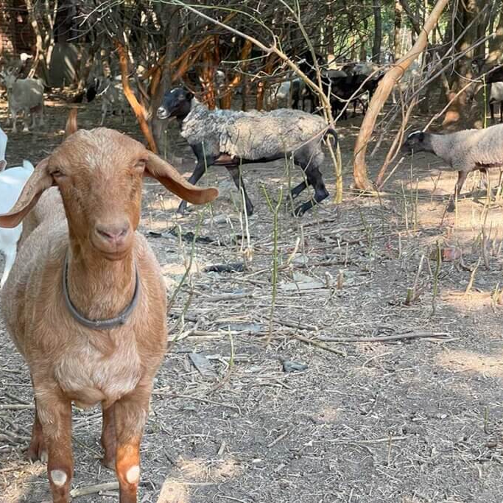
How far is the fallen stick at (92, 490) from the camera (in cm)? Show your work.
Opposite edges: (70, 494), (118, 485)
True size ≈ 21.3 cm
Size in pixels = √((118 − 70)² + (494 − 485)²) = 49 px
Focal length ≈ 830 px
Distance = focal length × true size / size in pixels = 830 × 21.3 / 49 = 360.8 cm
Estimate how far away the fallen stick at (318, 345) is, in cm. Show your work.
Opposite edges: (290, 334), (346, 355)
True size ≈ 35.9 cm
Size in pixels = √((346 − 290)² + (355 − 334)²) = 60 px
Distance = focal length × true size / size in pixels = 830 × 35.9 / 60 = 496.6 cm
